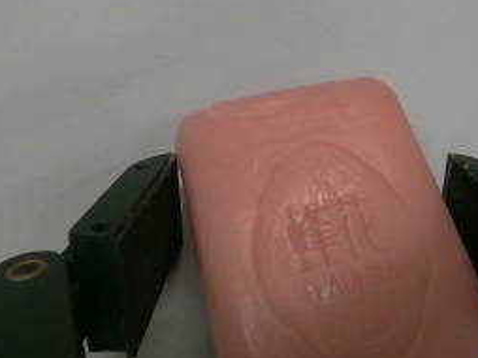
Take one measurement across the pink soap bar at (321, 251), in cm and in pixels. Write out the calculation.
Actual span ≈ 4.6 cm
Opposite edges: (202, 274), (452, 226)
Apparent span = √((452 − 202)² + (274 − 226)²) = 255 px
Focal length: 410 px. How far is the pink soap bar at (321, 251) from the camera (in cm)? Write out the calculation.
Distance from the camera = focal length × actual span / apparent span = 410 × 4.6 / 255 = 7.4 cm
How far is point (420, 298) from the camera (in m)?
0.073
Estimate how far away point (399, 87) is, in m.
0.126
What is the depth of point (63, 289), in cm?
5.8
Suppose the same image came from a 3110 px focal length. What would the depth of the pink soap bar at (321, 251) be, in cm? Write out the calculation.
Distance from the camera = focal length × actual span / apparent span = 3110 × 4.6 / 255 = 56.1 cm
